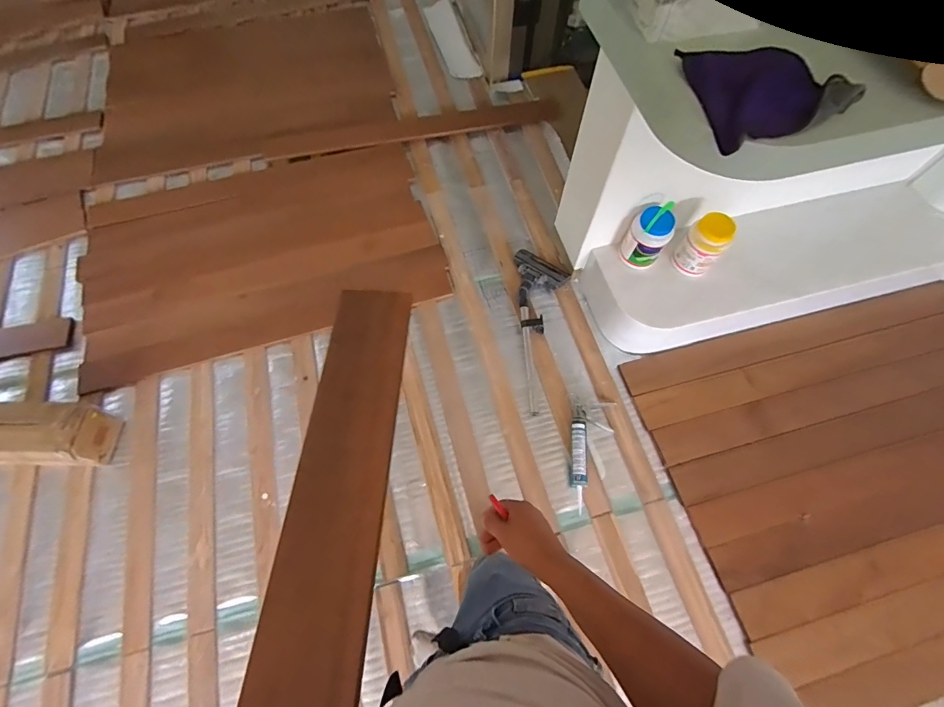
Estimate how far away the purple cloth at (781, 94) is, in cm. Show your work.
Edges: (689, 87), (865, 87)
Actual size ≈ 32.1 cm
Size in pixels = 865 − 689 = 176 px
Focal length ≈ 420 px
Distance = focal length × actual size / size in pixels = 420 × 32.1 / 176 = 76.6 cm
